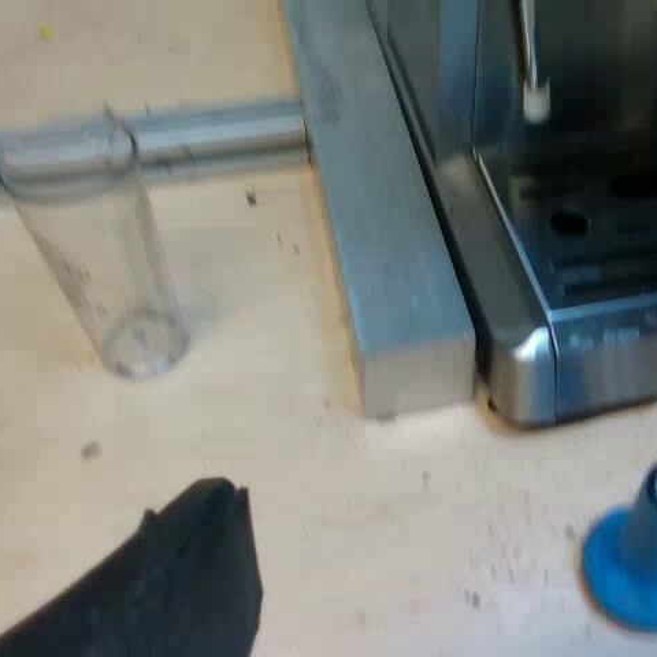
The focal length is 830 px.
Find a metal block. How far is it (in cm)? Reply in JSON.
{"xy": [383, 260], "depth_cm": 37.5}
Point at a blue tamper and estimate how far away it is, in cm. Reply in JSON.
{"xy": [634, 564], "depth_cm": 31.5}
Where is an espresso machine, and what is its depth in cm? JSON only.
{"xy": [650, 233], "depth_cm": 38.2}
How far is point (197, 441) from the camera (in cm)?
37.3
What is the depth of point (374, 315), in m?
0.354
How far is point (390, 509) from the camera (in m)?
0.354
